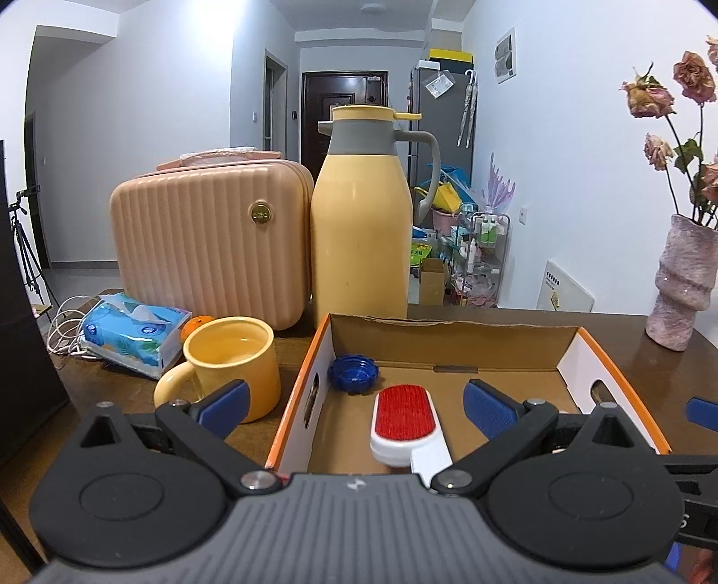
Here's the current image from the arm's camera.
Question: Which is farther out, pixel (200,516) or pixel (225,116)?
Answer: pixel (225,116)

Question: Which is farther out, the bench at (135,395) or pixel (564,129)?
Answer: pixel (564,129)

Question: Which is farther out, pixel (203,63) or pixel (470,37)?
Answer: pixel (470,37)

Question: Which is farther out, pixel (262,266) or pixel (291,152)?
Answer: pixel (291,152)

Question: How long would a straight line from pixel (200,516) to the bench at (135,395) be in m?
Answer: 0.4

